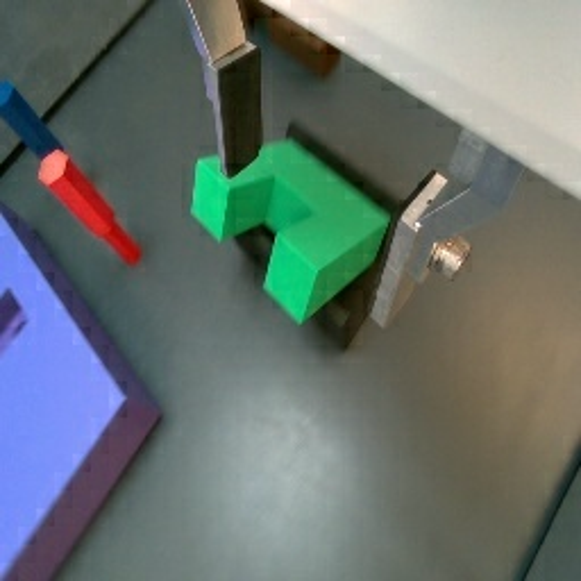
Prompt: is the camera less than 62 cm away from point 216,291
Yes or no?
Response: Yes

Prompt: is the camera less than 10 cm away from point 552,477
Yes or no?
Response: No

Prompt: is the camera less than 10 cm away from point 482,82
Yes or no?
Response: Yes

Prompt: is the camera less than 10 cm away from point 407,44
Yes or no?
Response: Yes

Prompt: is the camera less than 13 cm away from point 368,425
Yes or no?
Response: No

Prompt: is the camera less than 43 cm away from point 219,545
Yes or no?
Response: Yes

